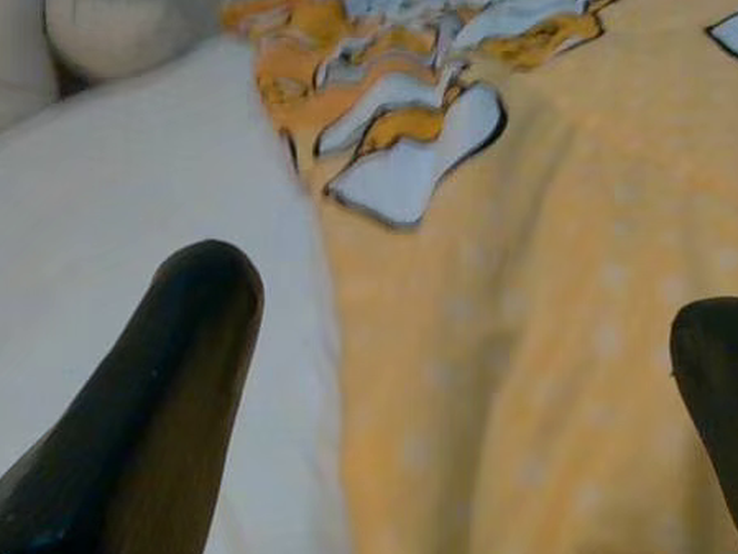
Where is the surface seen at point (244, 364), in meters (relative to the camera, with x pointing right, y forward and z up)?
(-0.019, 0.103, -0.013)

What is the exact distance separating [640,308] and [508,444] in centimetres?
7.8

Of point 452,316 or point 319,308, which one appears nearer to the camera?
point 452,316

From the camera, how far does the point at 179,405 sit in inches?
2.96

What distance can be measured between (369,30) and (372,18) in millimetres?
59

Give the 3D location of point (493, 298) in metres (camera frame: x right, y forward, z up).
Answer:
(0.054, 0.287, -0.009)

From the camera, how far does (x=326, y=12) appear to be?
929 mm

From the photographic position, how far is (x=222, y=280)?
0.312ft

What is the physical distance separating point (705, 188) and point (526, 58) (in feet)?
0.905

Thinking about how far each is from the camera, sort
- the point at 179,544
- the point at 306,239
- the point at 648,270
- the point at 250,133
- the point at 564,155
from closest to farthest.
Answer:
the point at 179,544 < the point at 648,270 < the point at 564,155 < the point at 306,239 < the point at 250,133

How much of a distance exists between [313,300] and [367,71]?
14.25 inches

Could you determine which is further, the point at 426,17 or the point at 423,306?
the point at 426,17

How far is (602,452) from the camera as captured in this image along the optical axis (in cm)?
21.4

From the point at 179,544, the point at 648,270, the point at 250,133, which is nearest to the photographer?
the point at 179,544

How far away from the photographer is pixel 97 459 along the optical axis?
63 mm

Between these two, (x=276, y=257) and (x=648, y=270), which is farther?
(x=276, y=257)

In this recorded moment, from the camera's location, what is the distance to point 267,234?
44.6cm

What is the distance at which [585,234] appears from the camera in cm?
29.7

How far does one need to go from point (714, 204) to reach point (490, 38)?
1.259 feet

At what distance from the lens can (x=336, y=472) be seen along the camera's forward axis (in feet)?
0.875

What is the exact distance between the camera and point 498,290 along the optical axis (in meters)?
0.291

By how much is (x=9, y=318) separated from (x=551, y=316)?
14.97 inches

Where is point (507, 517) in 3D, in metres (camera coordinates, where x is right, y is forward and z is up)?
(0.044, 0.212, -0.076)
